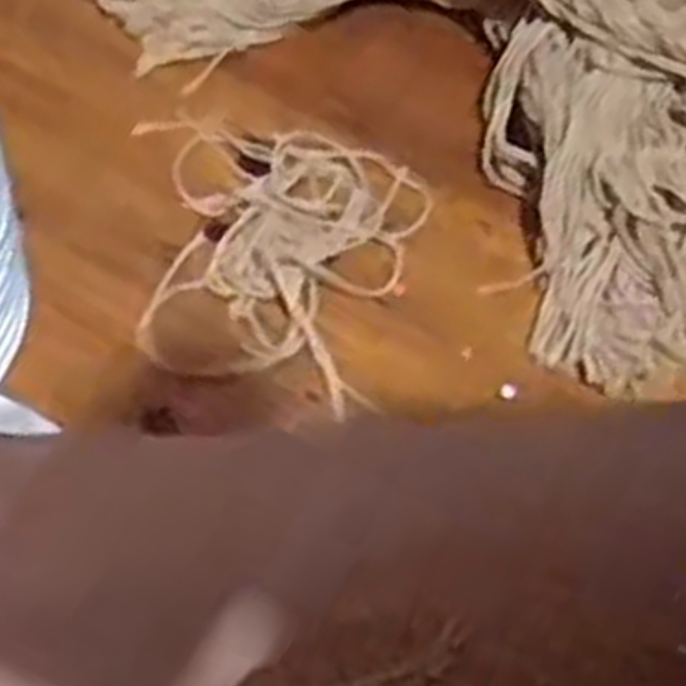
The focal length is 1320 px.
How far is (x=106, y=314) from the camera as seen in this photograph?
528 mm

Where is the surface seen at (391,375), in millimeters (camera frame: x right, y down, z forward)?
(19, 12, 503)

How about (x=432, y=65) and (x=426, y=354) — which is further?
(x=432, y=65)

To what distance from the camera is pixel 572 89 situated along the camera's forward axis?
1.734ft

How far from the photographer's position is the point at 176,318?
1.693ft

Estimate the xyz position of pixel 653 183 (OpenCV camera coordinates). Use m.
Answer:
(0.120, -0.062, 0.501)

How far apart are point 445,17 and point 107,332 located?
0.225 metres

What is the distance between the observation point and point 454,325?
51.7 cm

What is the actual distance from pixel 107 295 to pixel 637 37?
0.237m

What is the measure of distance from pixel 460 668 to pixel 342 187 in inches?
8.42

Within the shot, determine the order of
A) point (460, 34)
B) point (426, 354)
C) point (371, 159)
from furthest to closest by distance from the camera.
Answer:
point (460, 34) → point (371, 159) → point (426, 354)

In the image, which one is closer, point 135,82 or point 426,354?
point 426,354

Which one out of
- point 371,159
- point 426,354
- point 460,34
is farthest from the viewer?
point 460,34

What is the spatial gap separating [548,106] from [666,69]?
50 mm

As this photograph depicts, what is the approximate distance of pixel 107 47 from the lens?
602 millimetres

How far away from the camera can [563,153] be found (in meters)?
0.522

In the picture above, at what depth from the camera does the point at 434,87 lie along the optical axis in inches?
24.16

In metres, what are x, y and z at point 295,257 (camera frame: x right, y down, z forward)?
(-0.018, -0.034, 0.524)

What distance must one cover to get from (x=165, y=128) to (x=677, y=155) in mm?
219

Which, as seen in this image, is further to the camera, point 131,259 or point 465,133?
point 465,133

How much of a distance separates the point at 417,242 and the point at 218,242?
0.080 meters

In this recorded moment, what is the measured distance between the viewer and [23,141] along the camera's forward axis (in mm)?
577

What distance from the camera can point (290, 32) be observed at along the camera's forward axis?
0.600m
